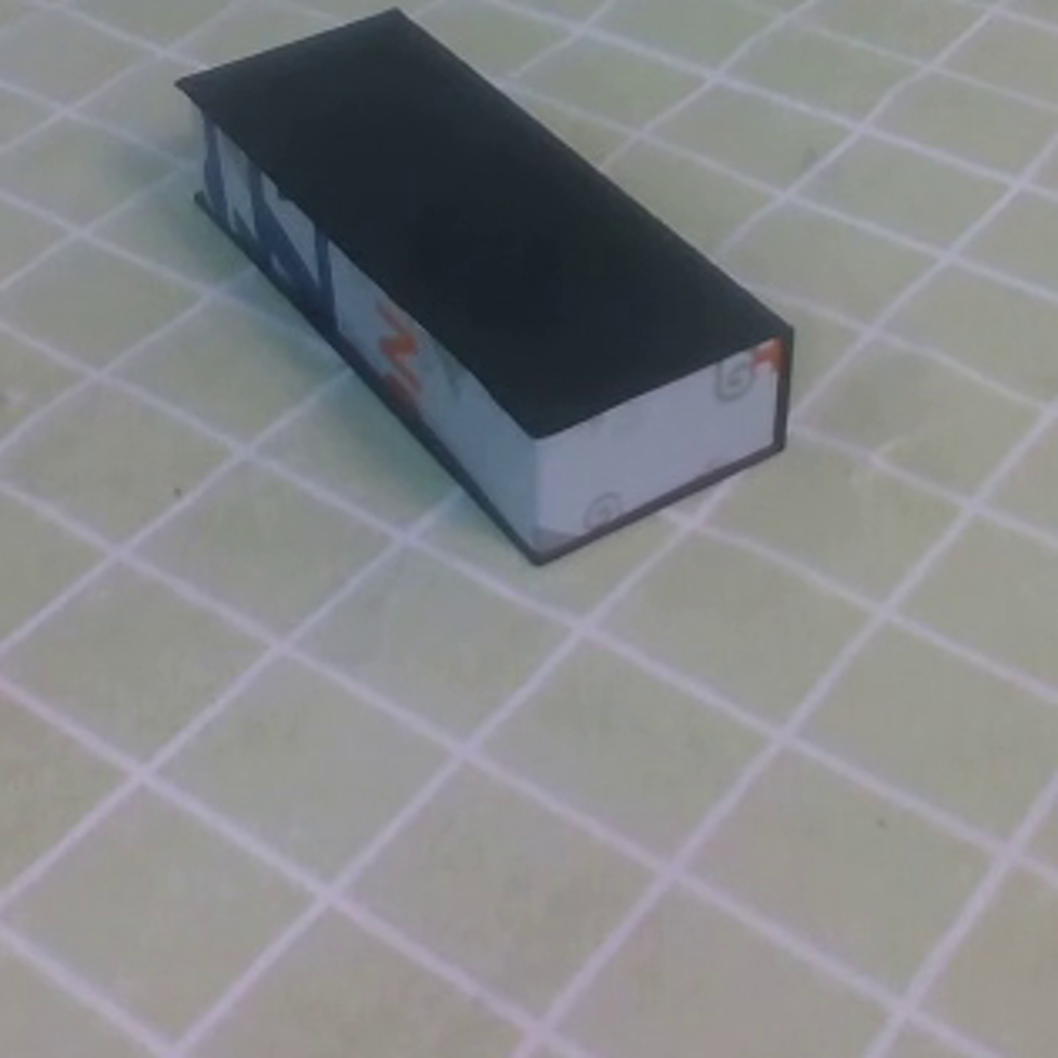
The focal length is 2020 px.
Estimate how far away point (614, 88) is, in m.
0.570
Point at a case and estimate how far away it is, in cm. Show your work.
Location: (480, 266)
Opposite edges: (363, 377), (588, 163)
Size in the image = √((588 − 363)² + (377 − 163)²) = 311 px
Real size ≈ 7.4 cm
Depth = focal length × real size ÷ size in the image = 2020 × 7.4 ÷ 311 = 48.1 cm
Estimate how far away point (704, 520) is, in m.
0.435
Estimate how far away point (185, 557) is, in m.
0.429
